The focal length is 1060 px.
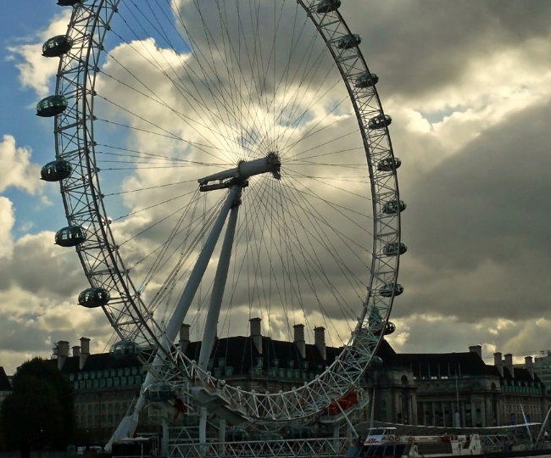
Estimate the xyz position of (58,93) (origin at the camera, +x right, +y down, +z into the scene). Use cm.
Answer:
(-1478, -923, 7234)

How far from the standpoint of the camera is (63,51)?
71754 millimetres

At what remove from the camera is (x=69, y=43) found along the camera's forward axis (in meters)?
72.2

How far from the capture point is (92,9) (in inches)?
2877

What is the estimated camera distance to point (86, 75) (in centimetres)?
7257

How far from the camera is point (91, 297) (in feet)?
237

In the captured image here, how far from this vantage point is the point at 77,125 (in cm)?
7205

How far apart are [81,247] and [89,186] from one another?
4206 mm

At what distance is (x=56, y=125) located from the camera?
237 feet

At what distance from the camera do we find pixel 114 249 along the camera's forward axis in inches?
2868

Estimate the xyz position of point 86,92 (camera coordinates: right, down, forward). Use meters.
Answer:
(-12.89, -9.31, 72.42)

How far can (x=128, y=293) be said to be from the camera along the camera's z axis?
2912 inches

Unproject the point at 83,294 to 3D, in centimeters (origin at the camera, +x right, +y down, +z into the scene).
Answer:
(-1307, 447, 7254)
